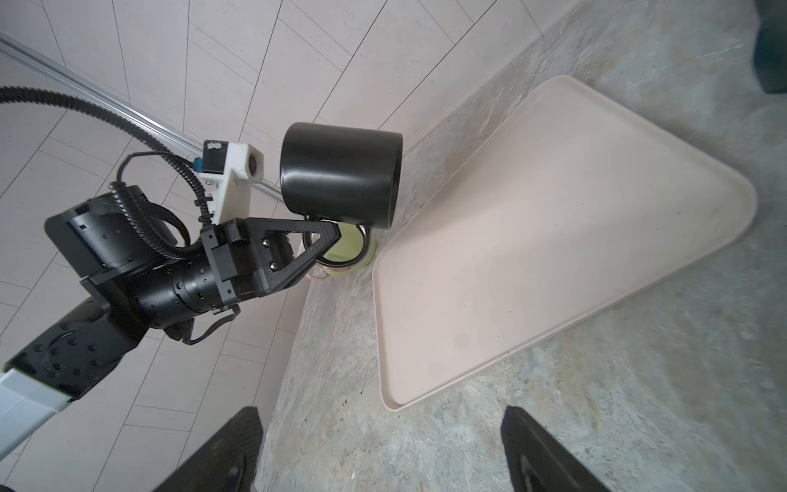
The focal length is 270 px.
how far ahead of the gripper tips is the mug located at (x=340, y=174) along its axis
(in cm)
18.4
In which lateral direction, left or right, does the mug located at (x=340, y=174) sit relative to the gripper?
left
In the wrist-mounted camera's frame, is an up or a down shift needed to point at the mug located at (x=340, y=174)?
up
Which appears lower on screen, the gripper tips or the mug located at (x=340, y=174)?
the gripper tips
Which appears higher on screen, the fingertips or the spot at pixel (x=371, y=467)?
the fingertips
